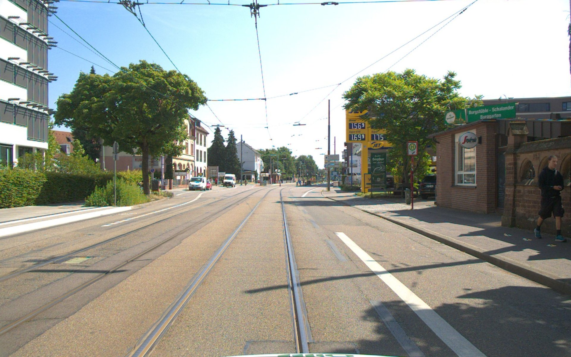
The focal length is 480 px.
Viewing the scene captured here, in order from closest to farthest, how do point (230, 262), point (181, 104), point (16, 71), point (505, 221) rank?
point (230, 262) < point (505, 221) < point (181, 104) < point (16, 71)

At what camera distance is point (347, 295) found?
6399 mm

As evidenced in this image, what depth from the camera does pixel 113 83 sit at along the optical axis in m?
33.3

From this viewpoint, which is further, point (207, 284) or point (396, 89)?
point (396, 89)

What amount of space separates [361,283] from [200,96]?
97.3ft

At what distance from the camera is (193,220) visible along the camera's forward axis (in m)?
18.8

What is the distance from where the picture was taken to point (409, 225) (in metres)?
15.6

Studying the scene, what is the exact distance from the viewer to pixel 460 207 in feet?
68.7

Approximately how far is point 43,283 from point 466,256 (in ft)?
26.2

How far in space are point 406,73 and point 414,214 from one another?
1952 cm

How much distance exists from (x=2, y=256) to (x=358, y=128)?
3644 centimetres

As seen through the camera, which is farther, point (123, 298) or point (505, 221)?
point (505, 221)

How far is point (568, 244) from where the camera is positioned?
10232 mm

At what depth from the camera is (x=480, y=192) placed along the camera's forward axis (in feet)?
61.8

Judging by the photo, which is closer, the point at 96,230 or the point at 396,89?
the point at 96,230

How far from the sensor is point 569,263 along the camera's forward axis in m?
8.44

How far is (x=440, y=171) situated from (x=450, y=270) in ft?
51.8

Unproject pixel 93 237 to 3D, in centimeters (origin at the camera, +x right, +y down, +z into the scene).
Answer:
(-567, 170, 1382)

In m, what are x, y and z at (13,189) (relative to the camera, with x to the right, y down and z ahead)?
(-13.80, 0.68, 23.92)

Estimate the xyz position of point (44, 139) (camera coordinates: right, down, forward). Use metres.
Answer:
(-22.28, -3.07, 43.49)

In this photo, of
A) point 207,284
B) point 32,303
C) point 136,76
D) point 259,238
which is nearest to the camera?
point 32,303

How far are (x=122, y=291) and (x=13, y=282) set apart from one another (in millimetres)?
2108

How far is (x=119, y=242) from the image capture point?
488 inches
